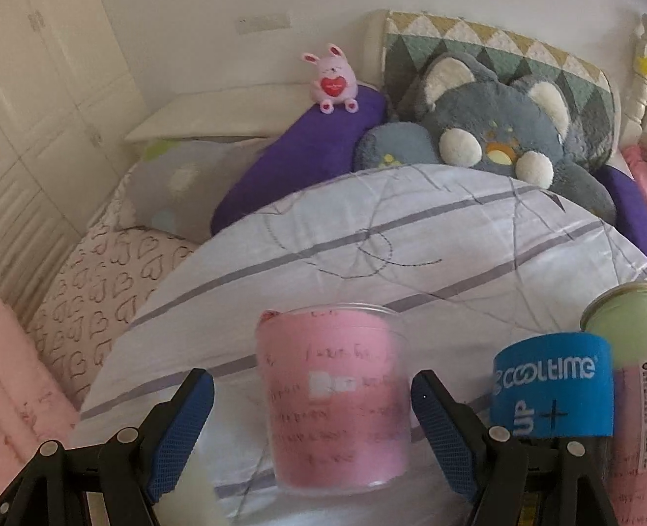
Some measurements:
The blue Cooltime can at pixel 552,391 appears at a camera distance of 9 cm.
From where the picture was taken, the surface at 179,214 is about 81 cm away.
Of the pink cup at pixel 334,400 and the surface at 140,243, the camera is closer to the pink cup at pixel 334,400.
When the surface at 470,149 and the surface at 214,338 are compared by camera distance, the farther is the surface at 470,149.
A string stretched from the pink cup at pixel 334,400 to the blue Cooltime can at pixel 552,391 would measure 9 cm.
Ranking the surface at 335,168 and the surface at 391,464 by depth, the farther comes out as the surface at 335,168.
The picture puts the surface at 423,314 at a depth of 17 cm.
